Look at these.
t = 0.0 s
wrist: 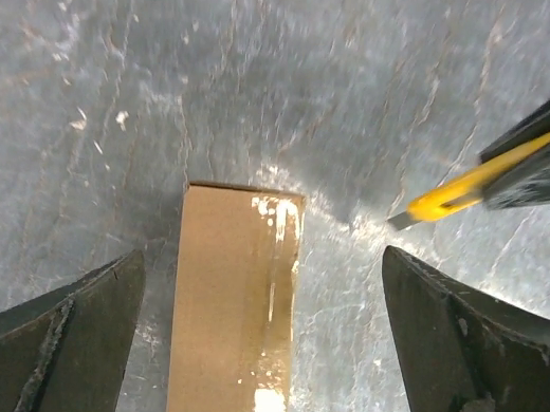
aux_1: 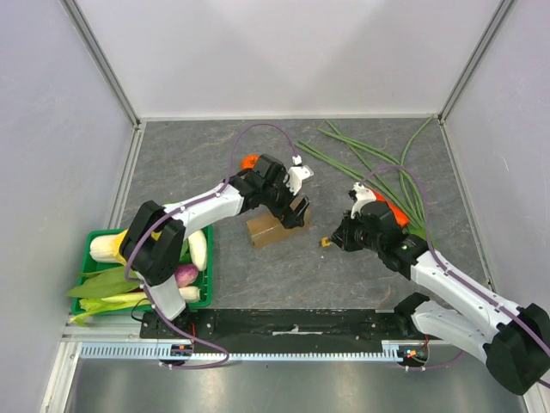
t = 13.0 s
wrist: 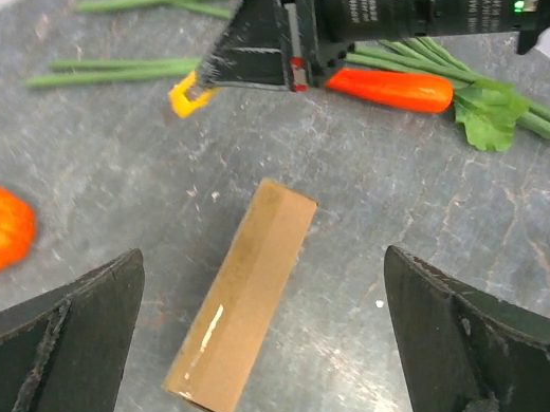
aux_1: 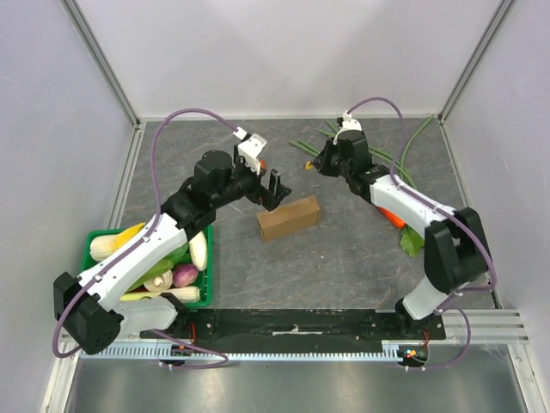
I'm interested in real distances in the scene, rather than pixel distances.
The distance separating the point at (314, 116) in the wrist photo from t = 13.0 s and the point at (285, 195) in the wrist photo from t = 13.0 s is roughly 18.2 cm.
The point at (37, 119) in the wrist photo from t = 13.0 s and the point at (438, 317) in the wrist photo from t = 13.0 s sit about 46.4 cm from each other.
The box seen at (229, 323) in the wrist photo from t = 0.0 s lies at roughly 17.1 cm from the camera.
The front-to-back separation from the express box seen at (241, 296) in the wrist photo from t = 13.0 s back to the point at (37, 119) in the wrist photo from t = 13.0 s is 12.9 cm.
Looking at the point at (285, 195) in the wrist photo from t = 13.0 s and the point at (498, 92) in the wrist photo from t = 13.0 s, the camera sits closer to the point at (285, 195) in the wrist photo from t = 13.0 s.
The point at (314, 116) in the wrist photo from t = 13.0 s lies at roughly 49.6 cm from the camera.
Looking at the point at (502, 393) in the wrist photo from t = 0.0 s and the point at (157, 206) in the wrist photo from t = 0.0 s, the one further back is the point at (157, 206) in the wrist photo from t = 0.0 s.
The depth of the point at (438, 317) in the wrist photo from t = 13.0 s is 10.3 cm.
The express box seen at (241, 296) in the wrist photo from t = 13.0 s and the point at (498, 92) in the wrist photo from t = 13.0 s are 40.2 cm apart.
